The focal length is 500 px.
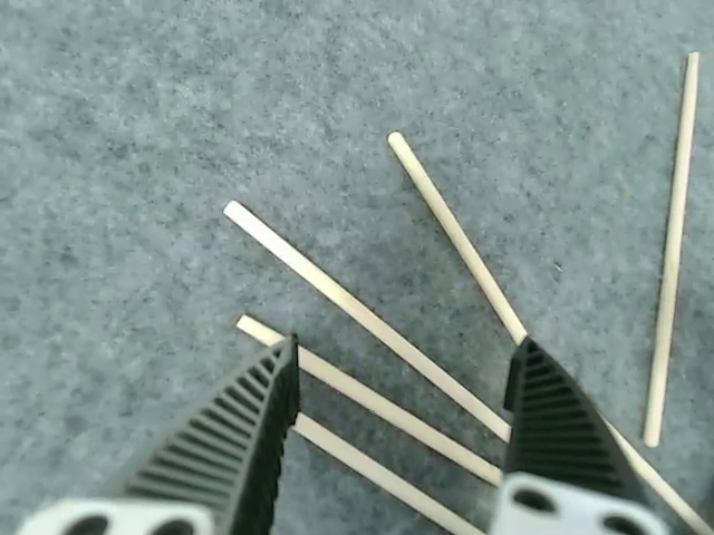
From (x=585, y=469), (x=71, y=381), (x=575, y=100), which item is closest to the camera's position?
(x=585, y=469)

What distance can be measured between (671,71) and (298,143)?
163mm

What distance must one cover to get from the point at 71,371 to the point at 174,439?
0.212 feet

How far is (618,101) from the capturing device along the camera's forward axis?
0.652 feet

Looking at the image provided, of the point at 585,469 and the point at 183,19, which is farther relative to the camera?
the point at 183,19

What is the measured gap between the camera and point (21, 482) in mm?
130

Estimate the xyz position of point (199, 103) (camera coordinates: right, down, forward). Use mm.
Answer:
(-47, -52, 155)

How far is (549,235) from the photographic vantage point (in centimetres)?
18.1

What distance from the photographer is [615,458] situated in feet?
0.271

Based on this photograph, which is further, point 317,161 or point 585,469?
point 317,161

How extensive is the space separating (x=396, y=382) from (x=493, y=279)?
4.9 centimetres

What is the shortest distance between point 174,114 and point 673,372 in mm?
195

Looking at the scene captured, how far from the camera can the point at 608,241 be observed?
187 millimetres

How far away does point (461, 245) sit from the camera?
17.1 centimetres

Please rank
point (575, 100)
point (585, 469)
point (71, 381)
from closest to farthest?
1. point (585, 469)
2. point (71, 381)
3. point (575, 100)

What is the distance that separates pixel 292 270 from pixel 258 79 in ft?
0.204

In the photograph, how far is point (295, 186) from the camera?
15.9cm

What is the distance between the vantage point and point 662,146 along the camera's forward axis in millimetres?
201

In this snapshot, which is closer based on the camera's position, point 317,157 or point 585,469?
point 585,469

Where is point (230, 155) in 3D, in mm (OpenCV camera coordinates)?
(-38, -37, 156)

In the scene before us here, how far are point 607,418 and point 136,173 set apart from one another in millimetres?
174

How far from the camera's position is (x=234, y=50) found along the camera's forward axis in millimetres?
160

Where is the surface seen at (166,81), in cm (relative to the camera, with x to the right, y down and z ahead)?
(-5.7, -5.8, 15.3)
